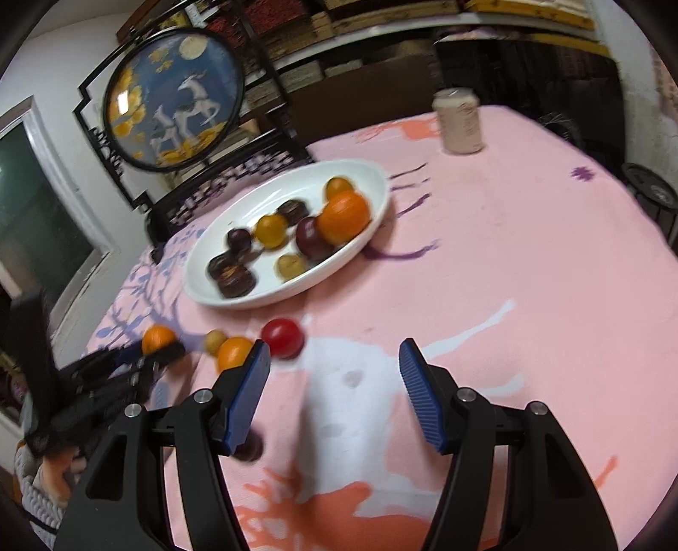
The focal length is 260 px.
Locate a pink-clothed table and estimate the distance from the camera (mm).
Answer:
(532,263), 160 mm

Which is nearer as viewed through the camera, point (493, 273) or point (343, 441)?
point (343, 441)

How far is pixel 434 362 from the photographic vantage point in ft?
0.48

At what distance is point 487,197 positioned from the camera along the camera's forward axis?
0.23 meters

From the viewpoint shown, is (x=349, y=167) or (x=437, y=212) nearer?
(x=437, y=212)

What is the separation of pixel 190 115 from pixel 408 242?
0.46m

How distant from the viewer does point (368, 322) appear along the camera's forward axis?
0.612ft

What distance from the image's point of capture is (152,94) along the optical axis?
0.31 metres

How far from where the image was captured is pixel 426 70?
0.77 meters

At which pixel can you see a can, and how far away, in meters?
(461,120), 0.278 meters

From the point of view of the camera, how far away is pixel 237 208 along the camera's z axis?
0.37 metres

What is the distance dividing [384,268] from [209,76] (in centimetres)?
47.3

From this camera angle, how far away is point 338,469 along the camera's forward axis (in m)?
0.12

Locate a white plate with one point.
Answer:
(237, 298)

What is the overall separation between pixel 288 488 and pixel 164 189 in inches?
66.10

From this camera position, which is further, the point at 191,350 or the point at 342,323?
the point at 191,350

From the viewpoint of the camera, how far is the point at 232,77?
1.164ft

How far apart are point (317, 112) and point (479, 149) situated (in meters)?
0.92

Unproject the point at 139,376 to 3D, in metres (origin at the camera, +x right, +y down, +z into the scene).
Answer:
(-0.135, 0.068, 0.130)

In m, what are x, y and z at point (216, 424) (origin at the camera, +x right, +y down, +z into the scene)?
(-0.038, 0.046, 0.065)
